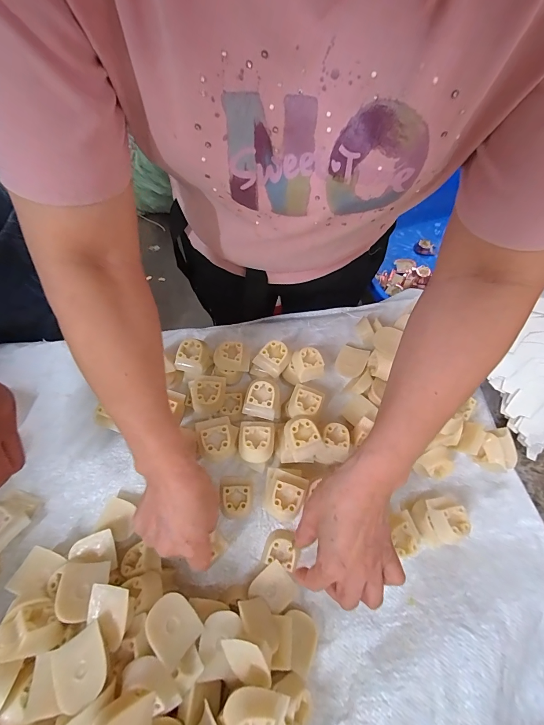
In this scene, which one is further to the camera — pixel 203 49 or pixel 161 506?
pixel 161 506

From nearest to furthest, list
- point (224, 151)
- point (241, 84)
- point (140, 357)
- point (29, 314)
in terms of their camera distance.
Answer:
point (241, 84) < point (224, 151) < point (140, 357) < point (29, 314)

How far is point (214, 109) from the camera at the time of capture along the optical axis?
0.189 m

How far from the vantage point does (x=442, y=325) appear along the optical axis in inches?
9.87

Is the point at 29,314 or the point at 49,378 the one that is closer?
the point at 49,378

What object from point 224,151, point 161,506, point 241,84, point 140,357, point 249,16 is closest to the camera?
point 249,16

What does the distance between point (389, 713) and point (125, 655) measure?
0.813 ft

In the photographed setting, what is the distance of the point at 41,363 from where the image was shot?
0.442m

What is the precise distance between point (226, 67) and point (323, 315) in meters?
0.341

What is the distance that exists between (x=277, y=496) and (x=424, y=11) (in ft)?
1.175

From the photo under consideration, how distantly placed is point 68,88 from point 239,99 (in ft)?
0.295

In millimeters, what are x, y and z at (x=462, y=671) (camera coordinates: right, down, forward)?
(181, 294, 308)

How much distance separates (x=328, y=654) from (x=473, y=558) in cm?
18.3

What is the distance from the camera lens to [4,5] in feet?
0.469

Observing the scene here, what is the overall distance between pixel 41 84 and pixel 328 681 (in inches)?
20.34

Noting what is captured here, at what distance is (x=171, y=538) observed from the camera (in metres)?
0.288

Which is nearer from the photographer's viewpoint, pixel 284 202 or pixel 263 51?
pixel 263 51

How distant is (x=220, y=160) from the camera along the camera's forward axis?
0.699 ft

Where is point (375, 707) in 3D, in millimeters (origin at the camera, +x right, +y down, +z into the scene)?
(98, 326, 307)

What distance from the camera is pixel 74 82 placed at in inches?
6.69

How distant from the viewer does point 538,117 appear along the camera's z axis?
172mm

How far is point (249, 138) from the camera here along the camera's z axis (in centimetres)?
20.5

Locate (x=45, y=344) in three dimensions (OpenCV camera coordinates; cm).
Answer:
(-31.7, -2.5, 45.5)
